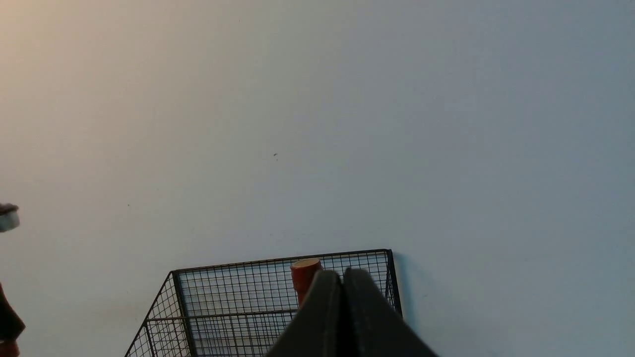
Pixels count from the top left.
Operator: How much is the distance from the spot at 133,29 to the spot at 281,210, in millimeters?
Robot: roughly 321 mm
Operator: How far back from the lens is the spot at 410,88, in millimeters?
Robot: roughly 554 mm
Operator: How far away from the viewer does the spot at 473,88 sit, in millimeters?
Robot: roughly 539 mm
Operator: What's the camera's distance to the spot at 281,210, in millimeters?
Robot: roughly 637 mm
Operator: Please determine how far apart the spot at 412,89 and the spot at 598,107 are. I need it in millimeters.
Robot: roughly 209 mm
